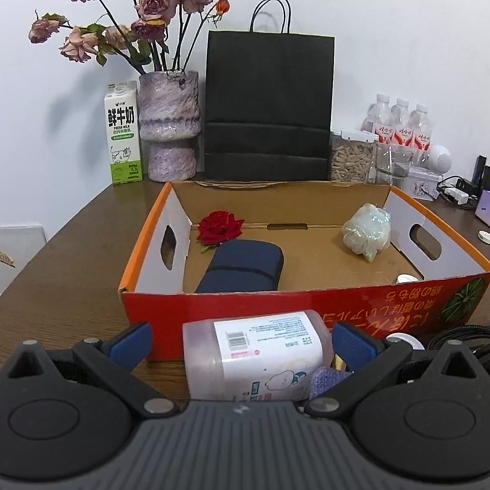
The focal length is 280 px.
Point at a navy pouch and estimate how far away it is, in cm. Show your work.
Location: (241, 265)
Endpoints: (208, 266), (282, 265)
Size in the image = sqrt((282 - 208)^2 + (266 - 265)^2) = 74 px
Physical size ≈ 7.5 cm
Depth = focal length * physical size / size in the image = 280 * 7.5 / 74 = 28.4 cm
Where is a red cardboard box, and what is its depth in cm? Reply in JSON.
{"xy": [320, 303], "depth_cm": 17.9}
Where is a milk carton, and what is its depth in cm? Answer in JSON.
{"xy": [124, 138], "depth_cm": 54.8}
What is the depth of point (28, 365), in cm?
7.0
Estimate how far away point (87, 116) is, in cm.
60.1
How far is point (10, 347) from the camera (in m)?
0.196
